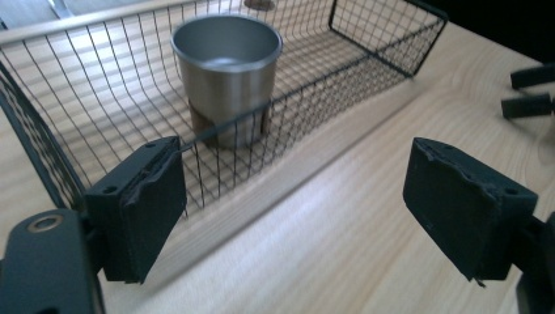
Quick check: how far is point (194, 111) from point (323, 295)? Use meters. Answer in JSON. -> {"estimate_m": 0.159}
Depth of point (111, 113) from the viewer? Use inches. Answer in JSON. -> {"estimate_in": 10.1}
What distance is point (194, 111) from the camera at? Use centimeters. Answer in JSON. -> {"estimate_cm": 21.8}
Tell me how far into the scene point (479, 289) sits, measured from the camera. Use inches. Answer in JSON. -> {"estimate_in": 7.7}
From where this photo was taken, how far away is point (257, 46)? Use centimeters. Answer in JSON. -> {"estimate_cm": 23.4}
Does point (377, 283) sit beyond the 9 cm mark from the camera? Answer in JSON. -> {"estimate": true}
